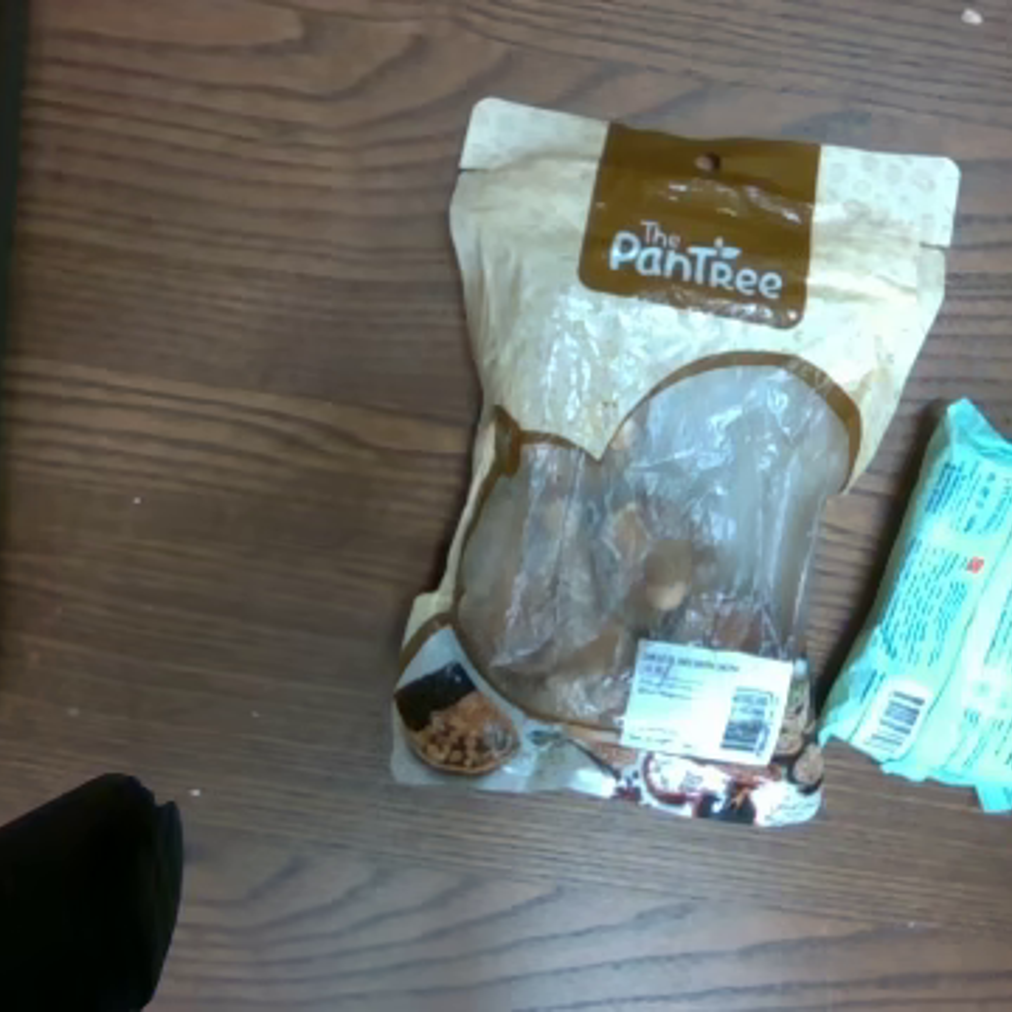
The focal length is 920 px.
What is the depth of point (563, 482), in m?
0.284
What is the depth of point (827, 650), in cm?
32.4
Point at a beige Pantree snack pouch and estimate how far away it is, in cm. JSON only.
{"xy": [704, 276], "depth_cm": 28.0}
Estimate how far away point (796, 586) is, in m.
0.293
